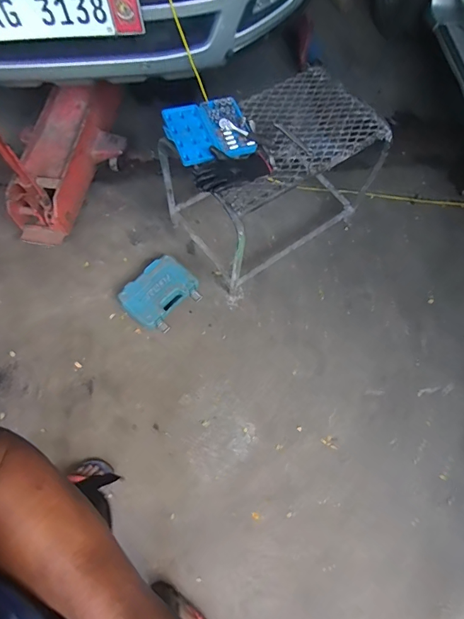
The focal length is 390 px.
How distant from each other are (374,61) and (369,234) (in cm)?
101.9

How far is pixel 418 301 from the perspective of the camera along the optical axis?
148.4 centimetres

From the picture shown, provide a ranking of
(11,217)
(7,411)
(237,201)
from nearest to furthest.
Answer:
(237,201)
(7,411)
(11,217)

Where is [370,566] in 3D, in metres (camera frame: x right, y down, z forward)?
(0.410, 0.762, 1.145)

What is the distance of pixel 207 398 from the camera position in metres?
1.33

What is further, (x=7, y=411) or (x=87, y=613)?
(x=7, y=411)

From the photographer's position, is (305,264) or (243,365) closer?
(243,365)

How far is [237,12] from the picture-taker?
3.626ft

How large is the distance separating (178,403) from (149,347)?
0.727 ft

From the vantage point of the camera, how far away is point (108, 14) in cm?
100.7

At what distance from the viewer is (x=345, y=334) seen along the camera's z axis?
142.3cm

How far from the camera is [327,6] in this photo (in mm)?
1981

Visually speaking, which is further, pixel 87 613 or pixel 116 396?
pixel 116 396

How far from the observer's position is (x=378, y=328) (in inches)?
56.61

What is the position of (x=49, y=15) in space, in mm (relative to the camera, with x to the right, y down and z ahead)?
(-473, -763, 1003)

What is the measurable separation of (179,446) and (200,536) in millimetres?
268

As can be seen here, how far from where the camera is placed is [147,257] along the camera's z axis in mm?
1507

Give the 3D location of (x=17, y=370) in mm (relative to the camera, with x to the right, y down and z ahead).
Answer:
(-734, 211, 1326)

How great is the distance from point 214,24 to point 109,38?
0.30 metres

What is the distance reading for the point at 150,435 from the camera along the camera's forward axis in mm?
1306

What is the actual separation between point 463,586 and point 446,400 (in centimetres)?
54.4

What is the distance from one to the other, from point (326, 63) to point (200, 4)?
4.152 feet

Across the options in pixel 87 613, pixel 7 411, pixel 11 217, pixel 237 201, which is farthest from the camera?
pixel 11 217
